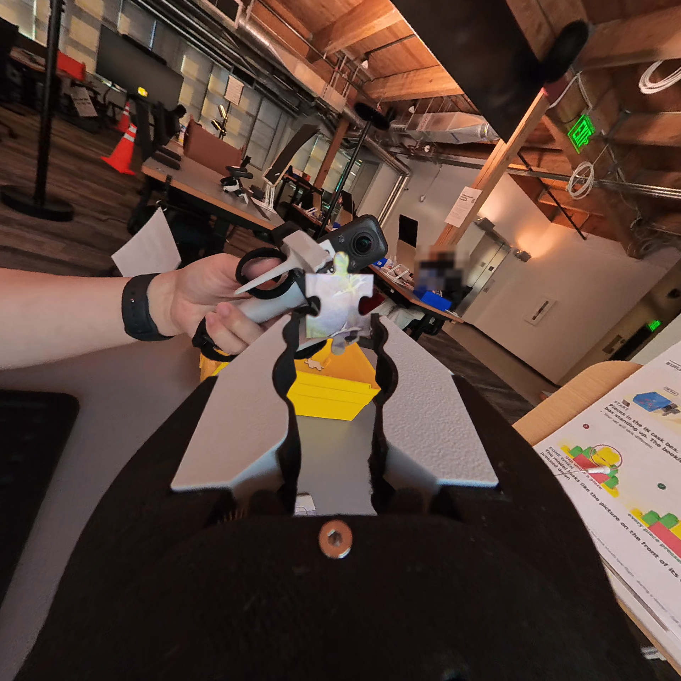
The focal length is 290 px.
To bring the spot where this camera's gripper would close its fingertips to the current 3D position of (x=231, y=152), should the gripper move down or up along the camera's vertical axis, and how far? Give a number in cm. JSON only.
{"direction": "up", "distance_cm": 157.2}

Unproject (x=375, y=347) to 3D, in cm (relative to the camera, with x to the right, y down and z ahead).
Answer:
(1.5, 0.3, 11.8)

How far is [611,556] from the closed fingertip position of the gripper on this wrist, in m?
0.428

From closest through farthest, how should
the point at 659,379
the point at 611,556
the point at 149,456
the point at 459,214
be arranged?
the point at 149,456 → the point at 611,556 → the point at 659,379 → the point at 459,214

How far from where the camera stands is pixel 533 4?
2386mm

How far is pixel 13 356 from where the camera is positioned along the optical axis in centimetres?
26.4

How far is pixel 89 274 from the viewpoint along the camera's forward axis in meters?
1.742

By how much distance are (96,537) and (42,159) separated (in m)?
2.989

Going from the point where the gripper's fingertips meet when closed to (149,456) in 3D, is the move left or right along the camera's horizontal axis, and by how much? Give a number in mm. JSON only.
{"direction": "left", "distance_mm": 44}

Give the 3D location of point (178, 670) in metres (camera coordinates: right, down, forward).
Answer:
(-0.021, 0.043, 0.037)

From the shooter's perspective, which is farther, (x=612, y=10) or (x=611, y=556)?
(x=612, y=10)

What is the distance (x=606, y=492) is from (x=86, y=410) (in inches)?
24.68

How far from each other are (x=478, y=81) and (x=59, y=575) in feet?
12.149

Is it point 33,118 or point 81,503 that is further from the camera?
point 33,118

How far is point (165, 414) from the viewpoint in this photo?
37.6 cm

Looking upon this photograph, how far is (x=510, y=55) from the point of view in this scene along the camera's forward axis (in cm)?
253.0

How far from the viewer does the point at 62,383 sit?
0.344 meters

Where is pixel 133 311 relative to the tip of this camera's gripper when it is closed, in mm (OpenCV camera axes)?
(-189, -13, 109)

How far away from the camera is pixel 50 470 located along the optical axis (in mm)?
262

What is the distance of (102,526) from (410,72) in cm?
662.8

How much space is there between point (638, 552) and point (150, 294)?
22.35 inches

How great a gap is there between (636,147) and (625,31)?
193.3 cm

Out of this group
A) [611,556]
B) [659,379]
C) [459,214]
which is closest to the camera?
[611,556]

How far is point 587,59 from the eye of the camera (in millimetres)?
2644

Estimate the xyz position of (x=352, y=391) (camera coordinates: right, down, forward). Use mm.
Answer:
(20, 89, 495)

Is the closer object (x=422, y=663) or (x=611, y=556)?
(x=422, y=663)

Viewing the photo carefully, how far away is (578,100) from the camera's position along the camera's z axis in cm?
305.5
